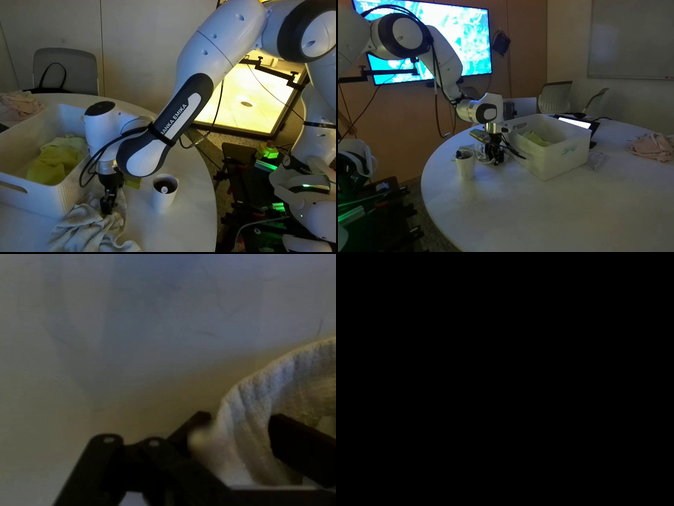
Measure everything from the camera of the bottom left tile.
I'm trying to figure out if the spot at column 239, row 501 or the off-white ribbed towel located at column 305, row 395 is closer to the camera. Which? The spot at column 239, row 501, by the look of it.
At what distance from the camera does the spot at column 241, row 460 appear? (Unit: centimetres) Somewhere near 14.1 cm.
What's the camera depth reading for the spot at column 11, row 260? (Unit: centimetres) Around 14.7 cm.
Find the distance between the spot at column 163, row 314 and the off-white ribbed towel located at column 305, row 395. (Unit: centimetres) Approximately 8.1 cm.
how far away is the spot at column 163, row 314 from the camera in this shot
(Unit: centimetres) 14.8 cm or so.
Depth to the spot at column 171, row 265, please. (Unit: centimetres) Depth: 14.2 cm.
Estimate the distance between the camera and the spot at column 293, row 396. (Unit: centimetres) Estimated at 14.0 cm.
